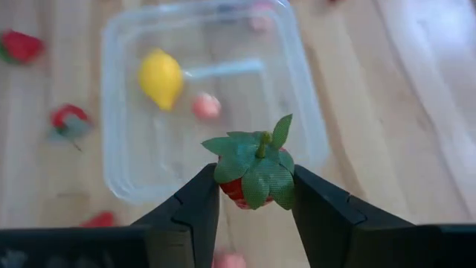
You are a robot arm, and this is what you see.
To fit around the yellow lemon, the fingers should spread 5 centimeters.
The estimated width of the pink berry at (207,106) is 3 centimeters.
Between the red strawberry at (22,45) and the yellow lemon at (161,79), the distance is 18 centimeters.
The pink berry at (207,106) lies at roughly 27 centimeters from the camera.
